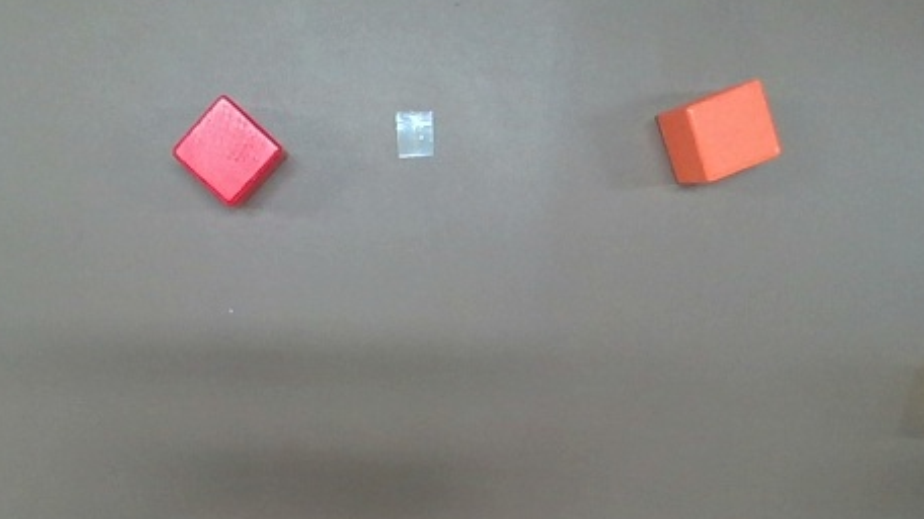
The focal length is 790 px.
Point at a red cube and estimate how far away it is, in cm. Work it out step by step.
Position in the image: (229, 153)
Edge pixels: (197, 122), (262, 183)
Size in the image = √((262 − 197)² + (183 − 122)²) = 89 px
Actual size ≈ 5.4 cm
Depth = focal length × actual size / size in the image = 790 × 5.4 / 89 = 47.9 cm
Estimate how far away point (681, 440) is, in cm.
56.4
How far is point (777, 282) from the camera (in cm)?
54.7
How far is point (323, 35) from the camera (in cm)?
51.3
